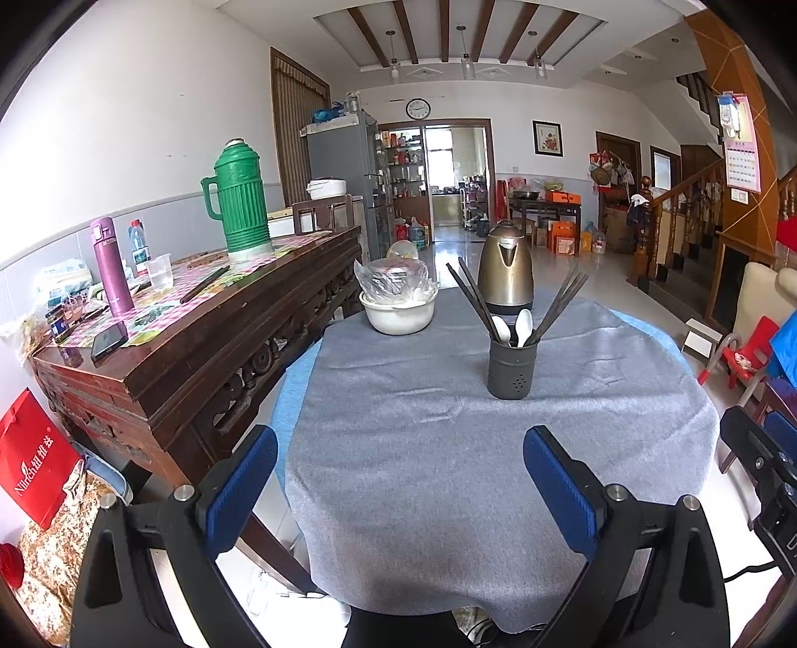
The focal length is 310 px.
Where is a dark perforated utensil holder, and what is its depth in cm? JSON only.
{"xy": [510, 374], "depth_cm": 44.0}
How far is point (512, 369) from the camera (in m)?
0.434
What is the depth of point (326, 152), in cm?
260.0
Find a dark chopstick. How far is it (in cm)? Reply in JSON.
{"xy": [211, 277], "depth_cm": 56.1}
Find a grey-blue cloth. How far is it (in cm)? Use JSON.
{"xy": [416, 502], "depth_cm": 32.3}
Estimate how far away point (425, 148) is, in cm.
399.5
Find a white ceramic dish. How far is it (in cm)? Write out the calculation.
Position in the image: (391, 320)
Edge pixels: (366, 314), (433, 312)
Apparent span = √((433 - 366)² + (314 - 312)²) = 67 px
Physical span ≈ 15.1 cm
Distance = focal length × physical span / apparent span = 310 × 15.1 / 67 = 69.9 cm
